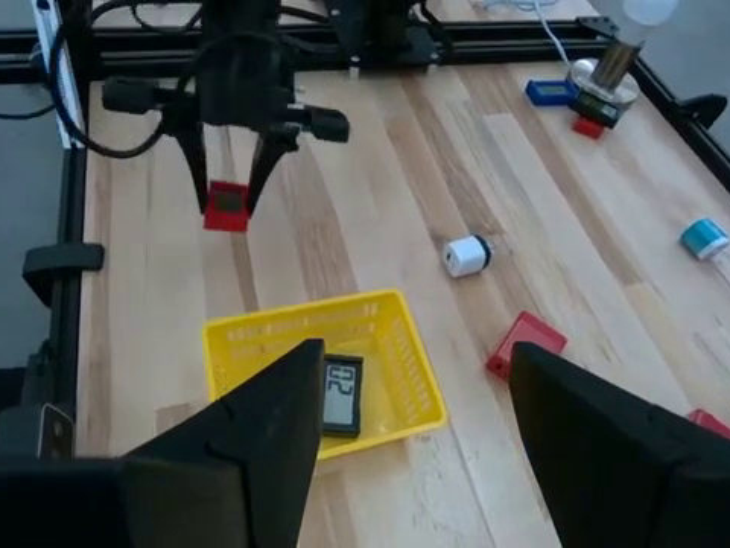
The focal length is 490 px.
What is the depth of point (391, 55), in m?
0.633
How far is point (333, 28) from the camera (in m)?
0.645
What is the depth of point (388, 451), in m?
0.374
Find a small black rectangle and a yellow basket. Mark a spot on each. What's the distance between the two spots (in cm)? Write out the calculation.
Small black rectangle: pixel (344, 366), depth ~ 38.6 cm
Yellow basket: pixel (364, 326), depth ~ 40.9 cm
Gap in the image plane ~ 3.3 cm
Depth gap = 40.9 - 38.6 = 2.3 cm
Total distance = sqrt(gap in the image plane**2 + depth gap**2) = sqrt(3.3**2 + 2.3**2) = 4.0 cm
